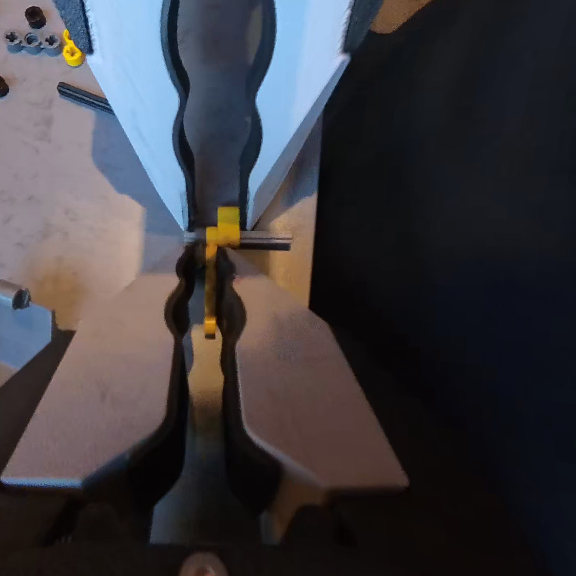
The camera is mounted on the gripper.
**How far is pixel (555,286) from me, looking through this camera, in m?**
0.125

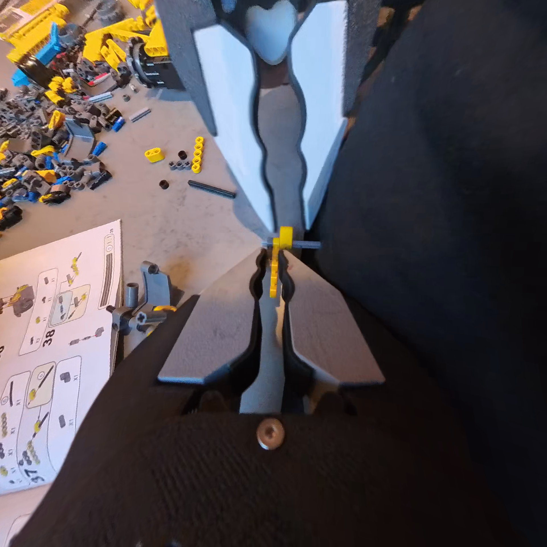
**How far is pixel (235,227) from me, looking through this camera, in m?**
0.182

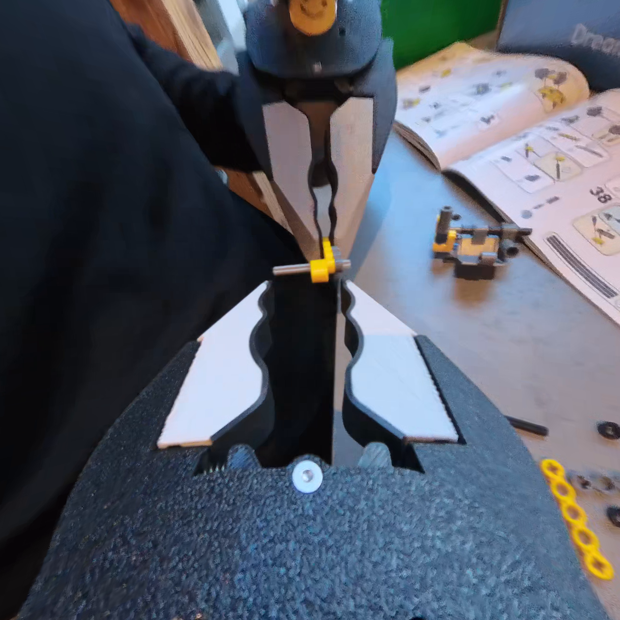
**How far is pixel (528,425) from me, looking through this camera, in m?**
0.127

